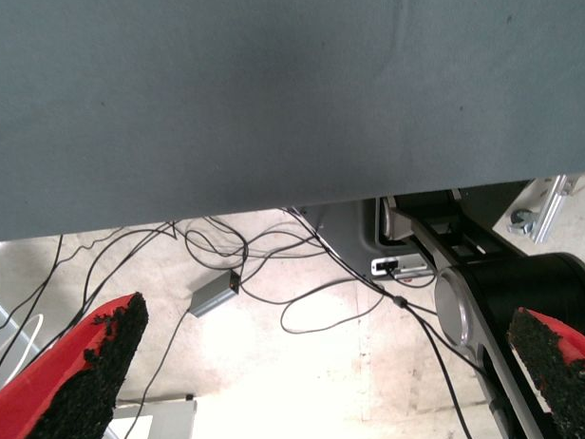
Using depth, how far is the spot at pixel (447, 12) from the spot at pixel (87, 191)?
7.1 inches
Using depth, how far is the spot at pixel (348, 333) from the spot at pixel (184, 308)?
28.1 inches
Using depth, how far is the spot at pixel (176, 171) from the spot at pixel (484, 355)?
17.0 inches
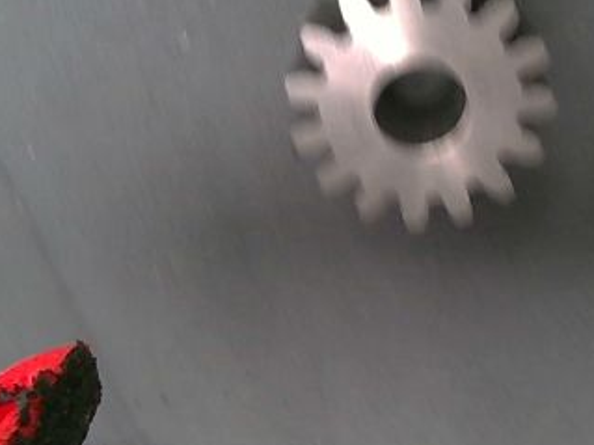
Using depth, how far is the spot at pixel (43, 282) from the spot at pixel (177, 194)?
1.4 inches
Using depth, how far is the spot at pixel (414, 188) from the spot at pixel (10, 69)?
3.0 inches
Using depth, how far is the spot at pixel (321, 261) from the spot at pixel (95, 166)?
1.9 inches
